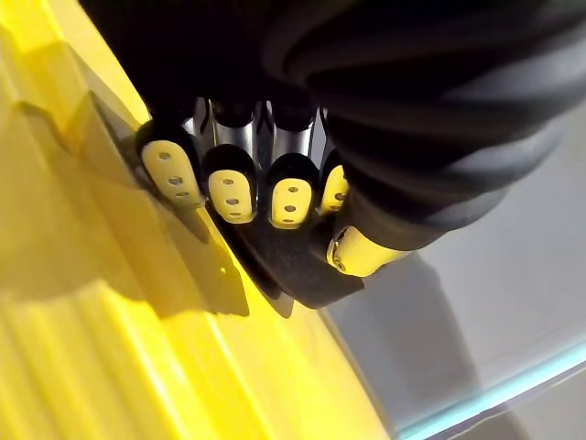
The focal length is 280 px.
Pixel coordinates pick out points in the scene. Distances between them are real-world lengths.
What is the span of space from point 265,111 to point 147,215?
5.4 cm

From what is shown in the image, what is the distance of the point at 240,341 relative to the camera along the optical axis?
10.0cm

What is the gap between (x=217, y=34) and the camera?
6.3 centimetres

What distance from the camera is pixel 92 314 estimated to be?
6.8 cm

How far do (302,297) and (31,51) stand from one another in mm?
153

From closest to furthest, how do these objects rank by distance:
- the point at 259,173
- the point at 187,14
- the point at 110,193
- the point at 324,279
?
the point at 187,14, the point at 110,193, the point at 259,173, the point at 324,279

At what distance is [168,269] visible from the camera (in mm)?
83

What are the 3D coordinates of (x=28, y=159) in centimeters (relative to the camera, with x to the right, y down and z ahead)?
(-7.5, -1.9, 7.6)

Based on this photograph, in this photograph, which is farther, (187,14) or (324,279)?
(324,279)

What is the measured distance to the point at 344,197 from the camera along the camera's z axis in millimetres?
95

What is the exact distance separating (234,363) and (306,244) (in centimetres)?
6.0

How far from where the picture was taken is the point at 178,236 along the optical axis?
0.312ft

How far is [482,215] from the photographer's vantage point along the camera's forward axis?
0.236 ft

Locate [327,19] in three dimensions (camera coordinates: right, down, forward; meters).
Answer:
(0.005, -0.036, 0.047)

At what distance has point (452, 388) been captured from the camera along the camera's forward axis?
77.0 centimetres

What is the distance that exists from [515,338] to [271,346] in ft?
2.987

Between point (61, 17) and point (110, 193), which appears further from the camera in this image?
point (61, 17)

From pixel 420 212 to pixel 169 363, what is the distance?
0.076 m

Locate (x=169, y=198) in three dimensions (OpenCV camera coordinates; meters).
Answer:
(-0.047, -0.011, 0.101)

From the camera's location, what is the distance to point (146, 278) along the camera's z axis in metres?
0.075

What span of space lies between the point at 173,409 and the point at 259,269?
8.5 centimetres

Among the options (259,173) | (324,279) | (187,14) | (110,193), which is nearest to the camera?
(187,14)

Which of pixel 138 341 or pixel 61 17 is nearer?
pixel 138 341
